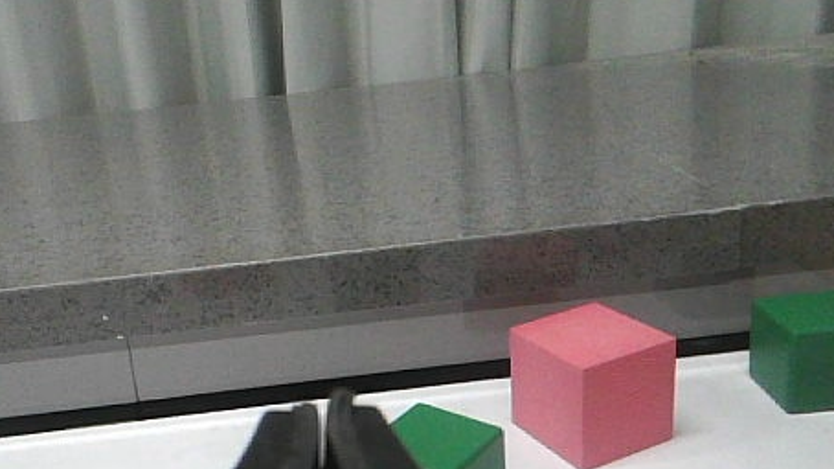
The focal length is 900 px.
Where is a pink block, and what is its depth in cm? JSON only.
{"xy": [594, 372], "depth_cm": 44.9}
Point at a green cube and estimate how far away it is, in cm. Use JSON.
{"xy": [458, 449], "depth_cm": 40.6}
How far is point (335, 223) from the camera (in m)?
0.590
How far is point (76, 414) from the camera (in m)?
0.573
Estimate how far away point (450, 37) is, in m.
1.134
